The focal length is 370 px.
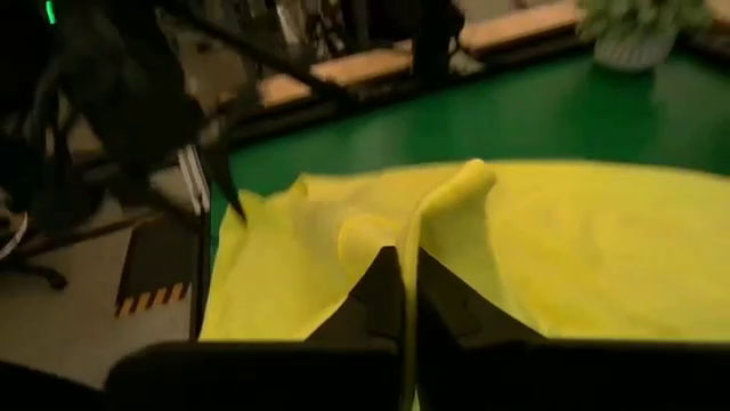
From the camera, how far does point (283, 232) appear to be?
16.03 inches

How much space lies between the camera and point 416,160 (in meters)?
0.473

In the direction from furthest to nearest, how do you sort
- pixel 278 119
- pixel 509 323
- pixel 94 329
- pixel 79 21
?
1. pixel 94 329
2. pixel 278 119
3. pixel 79 21
4. pixel 509 323

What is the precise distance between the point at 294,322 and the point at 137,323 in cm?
133.8

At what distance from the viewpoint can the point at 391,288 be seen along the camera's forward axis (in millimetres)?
76

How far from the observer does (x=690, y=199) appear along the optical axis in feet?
1.156

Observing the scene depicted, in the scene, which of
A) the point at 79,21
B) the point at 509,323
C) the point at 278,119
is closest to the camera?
the point at 509,323

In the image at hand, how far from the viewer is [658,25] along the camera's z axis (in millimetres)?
451

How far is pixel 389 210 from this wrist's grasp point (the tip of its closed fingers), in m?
0.286

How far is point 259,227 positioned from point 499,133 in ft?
1.066

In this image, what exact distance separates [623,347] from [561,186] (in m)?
0.407

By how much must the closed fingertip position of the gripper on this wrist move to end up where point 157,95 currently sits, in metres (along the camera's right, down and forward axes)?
(-0.155, -0.096, 0.147)

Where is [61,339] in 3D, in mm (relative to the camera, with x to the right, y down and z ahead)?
(-1140, 495, 1373)

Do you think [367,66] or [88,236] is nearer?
[367,66]

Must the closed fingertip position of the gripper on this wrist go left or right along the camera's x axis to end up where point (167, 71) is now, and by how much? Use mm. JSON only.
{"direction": "left", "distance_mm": 154}

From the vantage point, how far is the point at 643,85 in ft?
1.677

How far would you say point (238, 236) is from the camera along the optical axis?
1.351ft

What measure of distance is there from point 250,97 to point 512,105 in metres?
0.372

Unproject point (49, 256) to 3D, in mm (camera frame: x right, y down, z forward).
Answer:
(-1444, 225, 1675)

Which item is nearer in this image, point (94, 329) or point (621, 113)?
point (621, 113)

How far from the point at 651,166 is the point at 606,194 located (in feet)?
0.274

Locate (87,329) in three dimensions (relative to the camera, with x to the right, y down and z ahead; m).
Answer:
(-1.053, 0.462, 1.387)

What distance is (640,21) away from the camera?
449mm

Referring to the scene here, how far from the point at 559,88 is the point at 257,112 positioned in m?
0.449

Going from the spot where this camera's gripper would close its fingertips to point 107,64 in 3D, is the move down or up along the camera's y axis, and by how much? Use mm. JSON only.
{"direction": "up", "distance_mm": 115}

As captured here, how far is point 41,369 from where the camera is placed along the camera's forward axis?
4.280 ft

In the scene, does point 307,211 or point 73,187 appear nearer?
point 73,187
